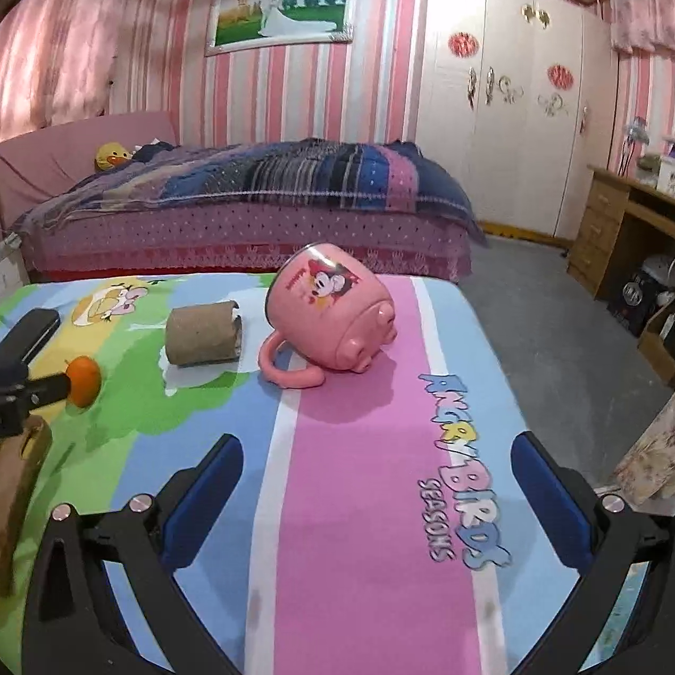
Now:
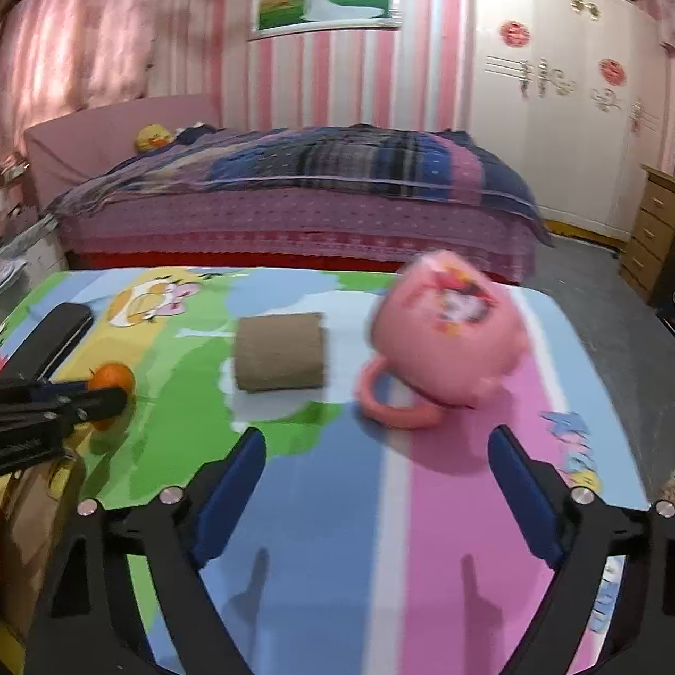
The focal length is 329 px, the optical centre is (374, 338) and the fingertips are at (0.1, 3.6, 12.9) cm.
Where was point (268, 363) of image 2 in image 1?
[191, 340]
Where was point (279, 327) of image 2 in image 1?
[200, 312]
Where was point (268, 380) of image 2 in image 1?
[191, 353]
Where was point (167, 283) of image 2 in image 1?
[121, 289]
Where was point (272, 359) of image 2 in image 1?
[194, 337]
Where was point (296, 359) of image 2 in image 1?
[212, 336]
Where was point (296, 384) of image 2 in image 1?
[216, 358]
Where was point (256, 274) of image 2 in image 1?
[193, 278]
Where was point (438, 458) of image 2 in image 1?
[321, 410]
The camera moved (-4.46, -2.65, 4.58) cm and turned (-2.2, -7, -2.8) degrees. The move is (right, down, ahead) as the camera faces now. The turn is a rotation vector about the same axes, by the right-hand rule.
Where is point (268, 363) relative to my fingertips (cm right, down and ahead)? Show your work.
Same point in image 1: (191, 340)
Lens distortion: significant, but it mostly cancels in the depth
Without the rotation = (191, 340) rotated by (2.2, 7, 2.8) degrees = (241, 320)
Disparity in y = 320 − 363 = -43 px
Pixels from centre = 320 − 338 = -18 px
Depth = (focal length × move down − pixels from centre × move ahead) / disparity = (329 × (-2.65) − (-18) × 4.58) / (-43) = (-871.85 − (-82.44)) / (-43) = -789.41 / (-43) = 18.4 cm
Right of the camera ≈ -6.2 cm
Down from the camera ≈ 1.5 cm
Offset = (right, down, depth) − fingertips = (-6.2, 1.5, 18.4) − (0.1, 3.6, 12.9) = (-6.3, -2.1, 5.5) cm
Would the fingertips close on that exact spot? no
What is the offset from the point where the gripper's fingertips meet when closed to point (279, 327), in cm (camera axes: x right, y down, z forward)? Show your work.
Same point in image 1: (200, 312)
Lens distortion: too large to triangulate
Depth by eye ≈ 18.7 cm
Right of the camera ≈ -5.6 cm
Down from the camera ≈ -0.7 cm
Offset = (right, down, depth) − fingertips = (-5.6, -0.7, 18.7) − (0.1, 3.6, 12.9) = (-5.7, -4.3, 5.8) cm
Would the fingertips close on that exact spot? no
